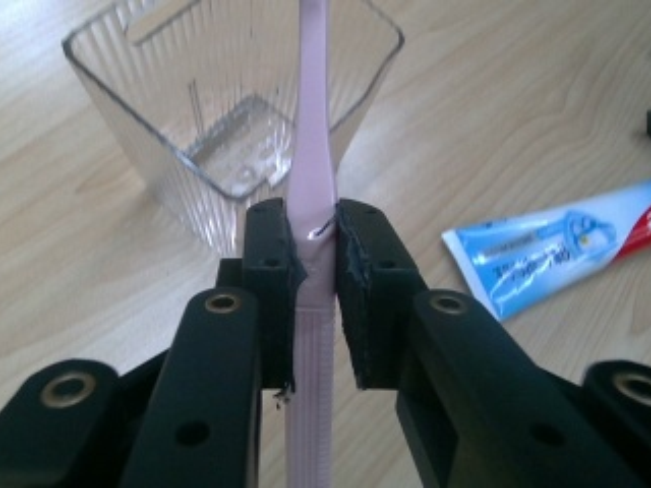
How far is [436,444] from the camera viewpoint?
0.073 m

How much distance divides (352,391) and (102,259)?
0.518 ft

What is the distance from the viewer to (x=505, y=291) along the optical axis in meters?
0.260

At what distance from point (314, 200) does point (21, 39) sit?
298 millimetres

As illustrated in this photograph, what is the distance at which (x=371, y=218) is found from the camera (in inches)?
3.99

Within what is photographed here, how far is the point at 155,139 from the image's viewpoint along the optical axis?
15.4 centimetres

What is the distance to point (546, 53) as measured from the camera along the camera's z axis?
1.141 ft

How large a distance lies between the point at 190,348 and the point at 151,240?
0.202 meters

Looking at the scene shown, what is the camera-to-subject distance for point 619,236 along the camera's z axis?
27.3 cm

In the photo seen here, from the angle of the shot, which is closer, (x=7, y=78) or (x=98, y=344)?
(x=98, y=344)

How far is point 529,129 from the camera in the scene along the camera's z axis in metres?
0.321

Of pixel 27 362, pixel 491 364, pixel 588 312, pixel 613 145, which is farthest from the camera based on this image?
pixel 613 145

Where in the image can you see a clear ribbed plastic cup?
(228,112)

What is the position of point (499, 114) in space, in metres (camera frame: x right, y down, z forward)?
(0.121, -0.090, 0.321)

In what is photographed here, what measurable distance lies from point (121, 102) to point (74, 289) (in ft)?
0.421

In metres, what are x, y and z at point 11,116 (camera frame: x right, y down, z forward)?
(-0.198, -0.080, 0.258)

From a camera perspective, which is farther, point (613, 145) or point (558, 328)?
point (613, 145)

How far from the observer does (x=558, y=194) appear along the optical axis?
307mm

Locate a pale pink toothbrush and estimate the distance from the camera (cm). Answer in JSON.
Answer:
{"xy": [312, 184], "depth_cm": 10.0}
